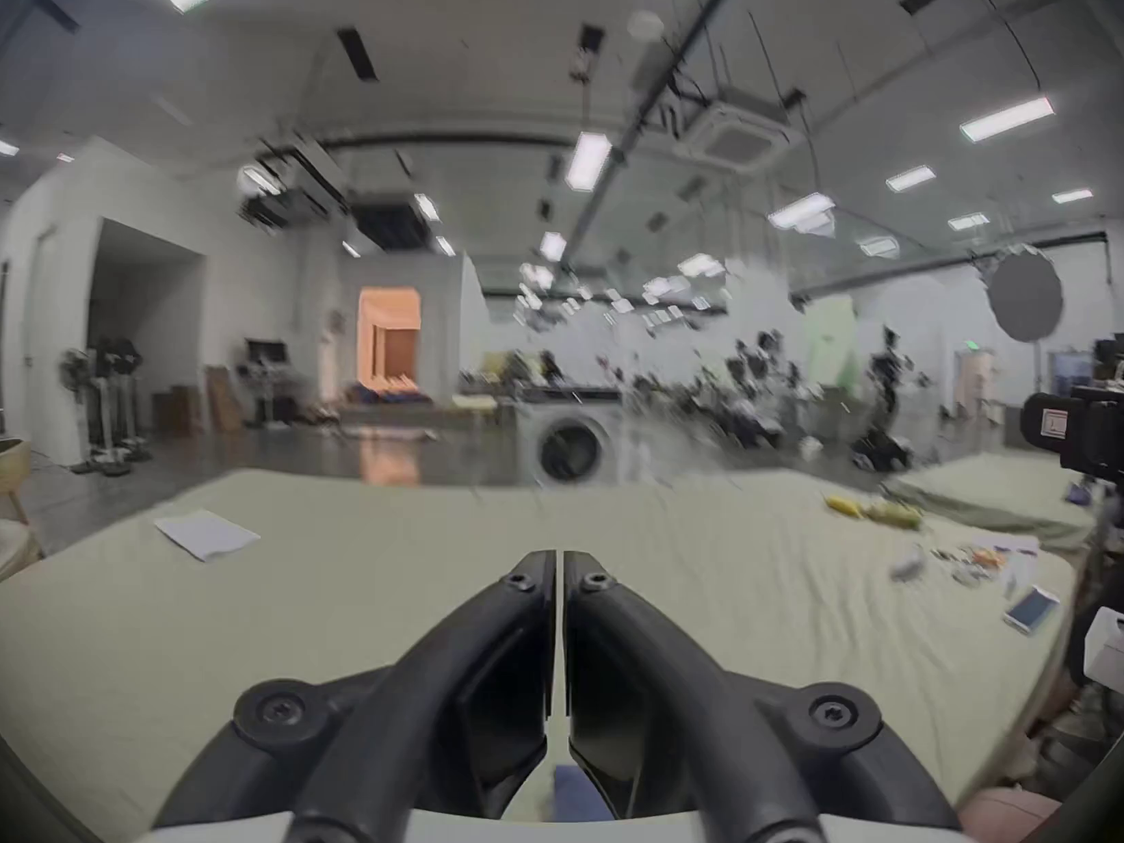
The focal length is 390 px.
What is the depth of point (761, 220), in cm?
689.3
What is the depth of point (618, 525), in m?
0.857
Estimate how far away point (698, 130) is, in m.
3.101
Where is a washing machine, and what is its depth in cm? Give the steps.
Pixel: (567, 414)
Edges: (516, 438), (624, 434)
Apparent size = √((624 - 516)² + (438 - 434)²) = 108 px
Real size ≈ 61.1 cm
Depth = focal length × real size / apparent size = 390 × 61.1 / 108 = 220.6 cm
